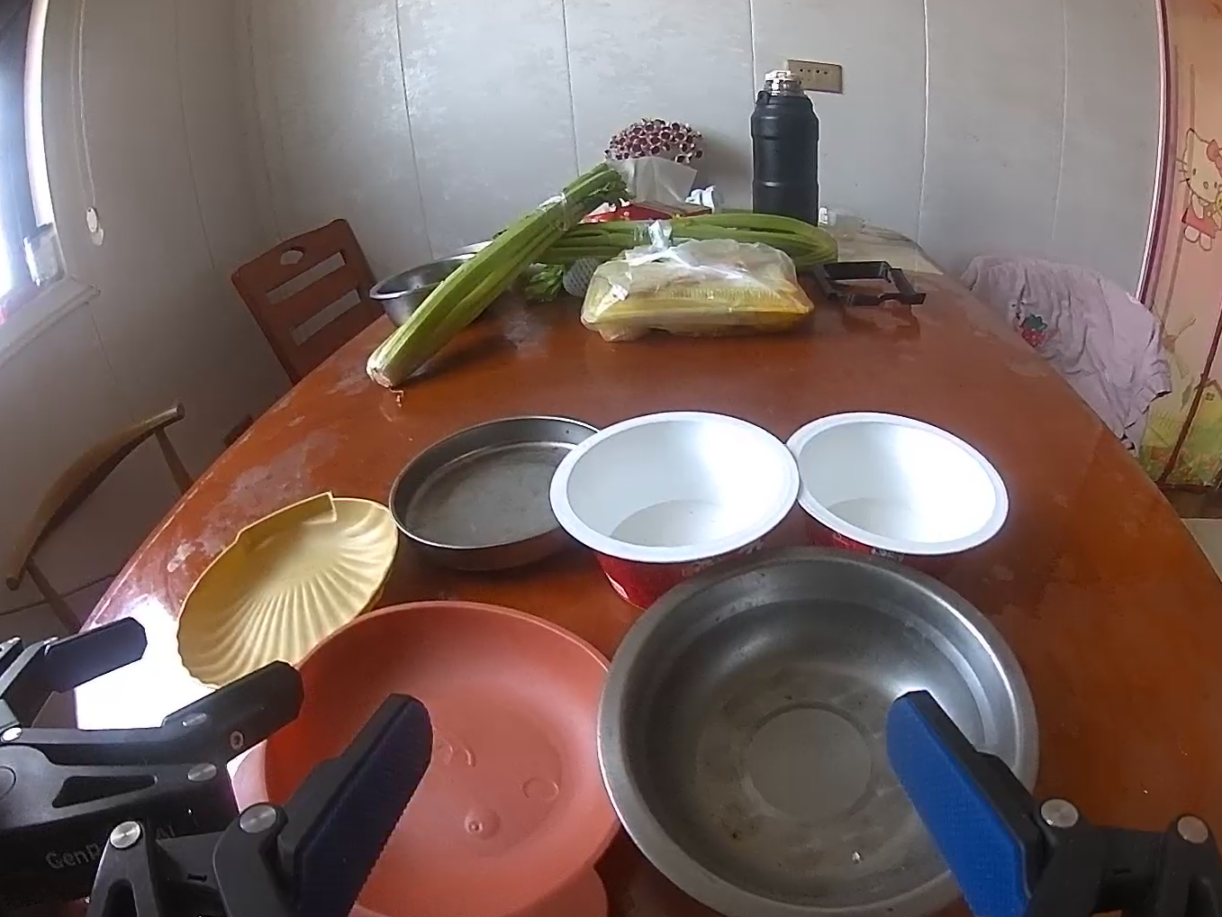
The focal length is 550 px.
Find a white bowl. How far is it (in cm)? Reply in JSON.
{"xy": [665, 487], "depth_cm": 29.8}
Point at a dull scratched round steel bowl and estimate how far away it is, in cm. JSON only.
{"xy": [750, 690], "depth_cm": 21.3}
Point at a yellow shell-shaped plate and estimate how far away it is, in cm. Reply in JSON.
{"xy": [310, 564], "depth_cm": 28.8}
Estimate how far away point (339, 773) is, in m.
0.075
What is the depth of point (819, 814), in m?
0.176
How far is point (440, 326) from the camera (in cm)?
48.5
